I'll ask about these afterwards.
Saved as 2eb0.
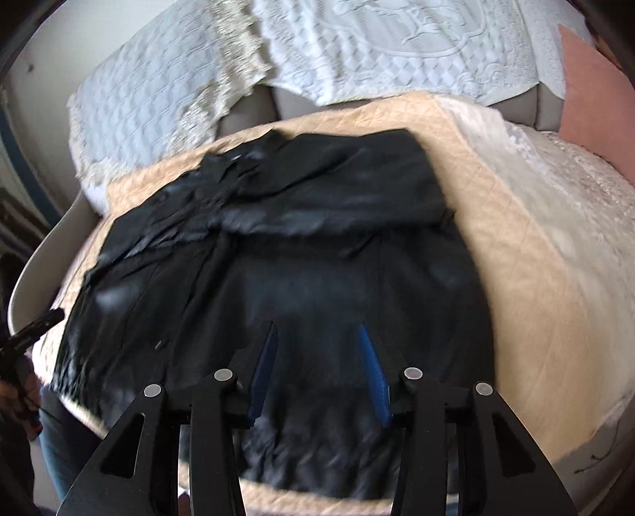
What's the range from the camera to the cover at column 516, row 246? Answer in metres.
Approx. 0.175 m.

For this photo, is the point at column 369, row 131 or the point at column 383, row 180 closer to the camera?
The point at column 383, row 180.

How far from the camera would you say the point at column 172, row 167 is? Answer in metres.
Approx. 0.486 m.

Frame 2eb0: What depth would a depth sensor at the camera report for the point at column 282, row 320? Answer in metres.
Approx. 0.185 m.

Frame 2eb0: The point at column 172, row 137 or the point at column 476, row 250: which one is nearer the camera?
The point at column 476, row 250.

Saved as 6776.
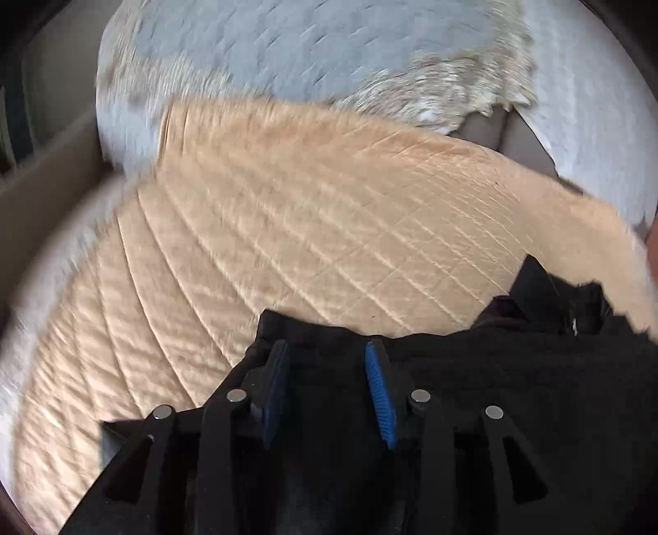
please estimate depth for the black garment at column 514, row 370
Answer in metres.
Approx. 0.115 m.

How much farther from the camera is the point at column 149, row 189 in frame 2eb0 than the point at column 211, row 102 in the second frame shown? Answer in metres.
0.266 m.

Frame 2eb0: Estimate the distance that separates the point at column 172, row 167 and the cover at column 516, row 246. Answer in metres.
Approx. 0.659 m.

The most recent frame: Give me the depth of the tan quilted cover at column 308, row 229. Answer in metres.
Approx. 0.190 m.

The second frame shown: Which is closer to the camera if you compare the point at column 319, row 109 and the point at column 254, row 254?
The point at column 254, row 254.

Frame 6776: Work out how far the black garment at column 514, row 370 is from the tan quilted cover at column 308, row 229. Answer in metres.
Approx. 0.175 m.

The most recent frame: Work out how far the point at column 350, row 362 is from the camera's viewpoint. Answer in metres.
Approx. 0.125 m.

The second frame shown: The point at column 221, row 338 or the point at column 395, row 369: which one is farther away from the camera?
The point at column 221, row 338.

